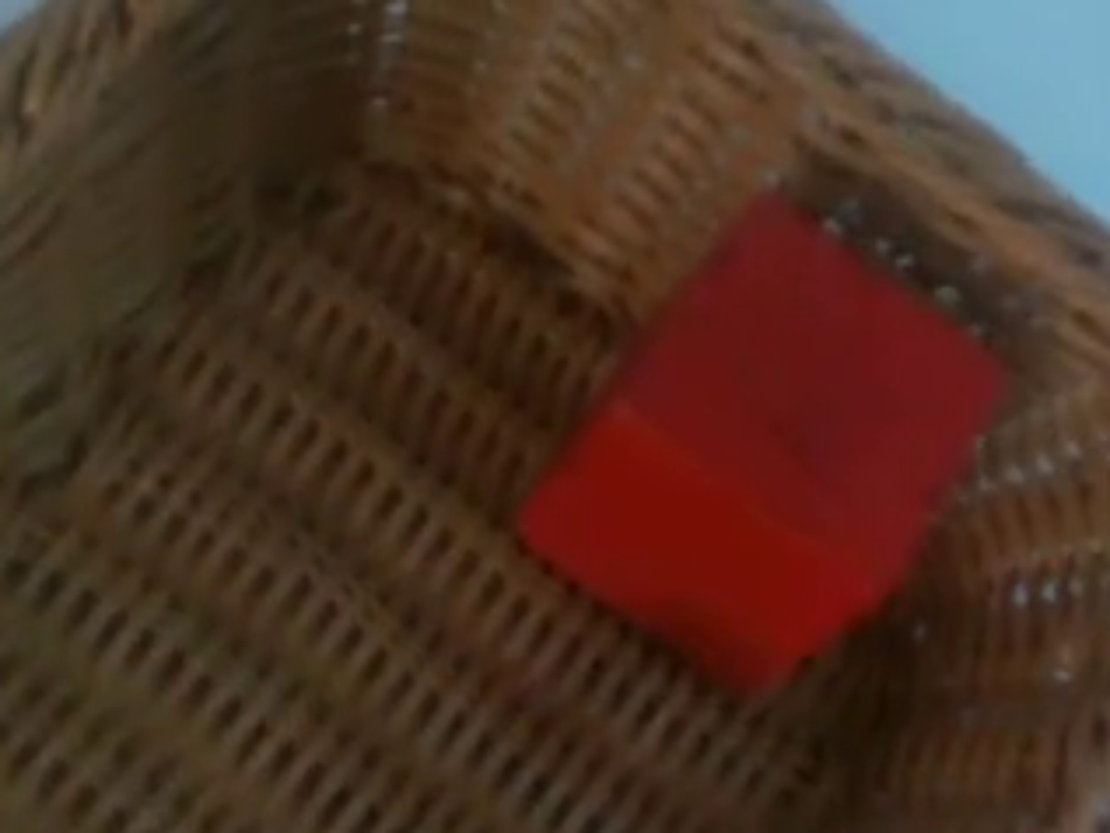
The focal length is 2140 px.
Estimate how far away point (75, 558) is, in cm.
33.2
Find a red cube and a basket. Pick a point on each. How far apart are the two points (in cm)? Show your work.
Red cube: pixel (740, 495), depth ≈ 31.3 cm
Basket: pixel (57, 642), depth ≈ 32.6 cm
Offset across the image ≈ 10.4 cm
Depth offset = 32.6 - 31.3 = 1.3 cm
Straight-line distance = √(offset across the image² + depth offset²) = √(10.4² + 1.3²) = 10.5 cm
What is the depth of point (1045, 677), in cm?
33.9
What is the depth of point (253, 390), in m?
0.351
